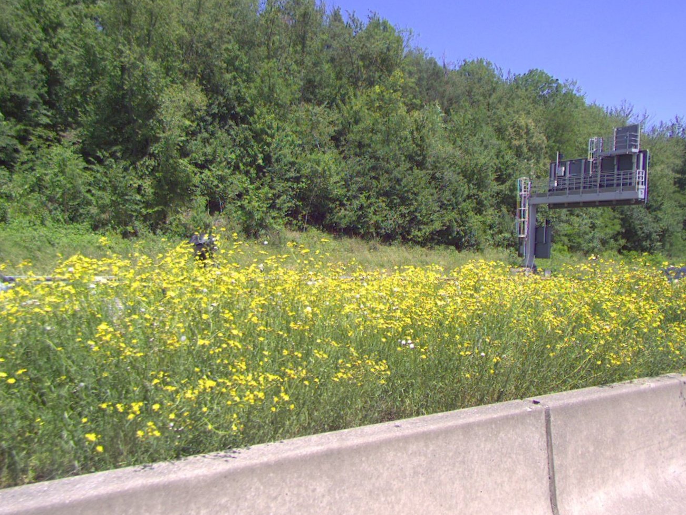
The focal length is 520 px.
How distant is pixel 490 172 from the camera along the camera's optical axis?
50258mm

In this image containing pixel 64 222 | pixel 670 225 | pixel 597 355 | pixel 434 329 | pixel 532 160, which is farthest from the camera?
pixel 670 225

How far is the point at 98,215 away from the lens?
28.3m

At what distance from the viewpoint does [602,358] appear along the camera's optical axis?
3267mm

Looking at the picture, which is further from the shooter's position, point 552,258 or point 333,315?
point 552,258

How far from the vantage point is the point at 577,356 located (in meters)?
3.08

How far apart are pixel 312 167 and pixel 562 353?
1370 inches

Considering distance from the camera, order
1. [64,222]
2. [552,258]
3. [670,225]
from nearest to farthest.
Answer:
[64,222], [552,258], [670,225]

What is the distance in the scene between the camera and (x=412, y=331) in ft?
9.46

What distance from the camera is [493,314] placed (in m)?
3.07

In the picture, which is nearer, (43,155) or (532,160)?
(43,155)

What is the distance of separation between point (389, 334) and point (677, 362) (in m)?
2.19

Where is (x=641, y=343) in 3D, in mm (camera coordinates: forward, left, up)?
(3798, -2068, -576)

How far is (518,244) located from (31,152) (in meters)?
36.0

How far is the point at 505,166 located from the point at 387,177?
53.5 feet

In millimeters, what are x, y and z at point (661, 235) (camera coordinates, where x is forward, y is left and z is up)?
(67795, -39069, 2569)

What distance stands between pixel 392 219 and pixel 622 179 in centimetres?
1572

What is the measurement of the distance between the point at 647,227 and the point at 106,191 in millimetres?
61063

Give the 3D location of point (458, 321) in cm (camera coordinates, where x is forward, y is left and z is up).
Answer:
(270, -58, -31)

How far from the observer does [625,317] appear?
11.9 ft

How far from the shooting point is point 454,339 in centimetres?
268

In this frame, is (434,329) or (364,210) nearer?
(434,329)

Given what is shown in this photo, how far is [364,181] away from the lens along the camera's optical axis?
134 feet
